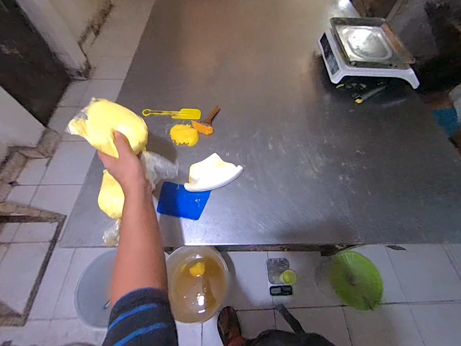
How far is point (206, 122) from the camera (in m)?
0.674
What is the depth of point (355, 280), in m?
1.086
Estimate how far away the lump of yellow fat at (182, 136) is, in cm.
64.2
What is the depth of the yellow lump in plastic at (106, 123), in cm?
40.6
